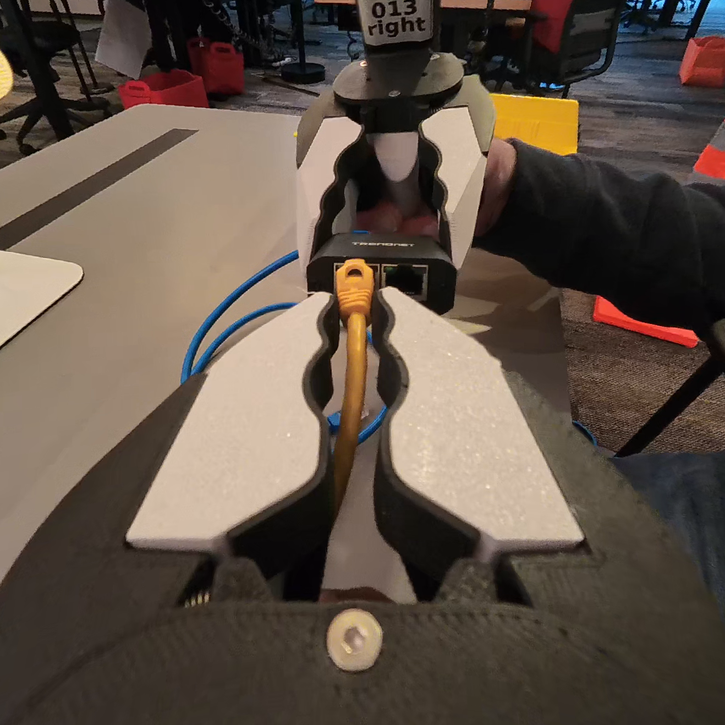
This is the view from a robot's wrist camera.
camera to pixel x=538, y=627 distance pls
Measure in cm. -> ~5.2cm
closer to camera: pixel x=229, y=65 or pixel x=466, y=286? -> Pixel x=466, y=286
Tell me how far into the scene pixel x=548, y=348 sits, measured from the camera. Measure in cm. -> ~37.0cm
How far back from the lens is pixel x=192, y=27? Measure in cm. -> ~301.9cm
Tell me how far into the scene pixel x=646, y=137 sits, measured from the camera. Measure in cm. -> ~269.4cm
Give me the depth of pixel x=263, y=254. Measure in cm. -> ~46.3cm
